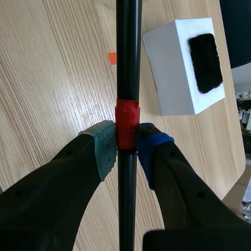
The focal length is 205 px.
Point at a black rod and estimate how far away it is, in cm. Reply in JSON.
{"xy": [128, 52], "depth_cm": 10.6}
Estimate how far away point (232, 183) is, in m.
0.617
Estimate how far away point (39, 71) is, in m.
0.259
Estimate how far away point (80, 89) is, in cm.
29.6
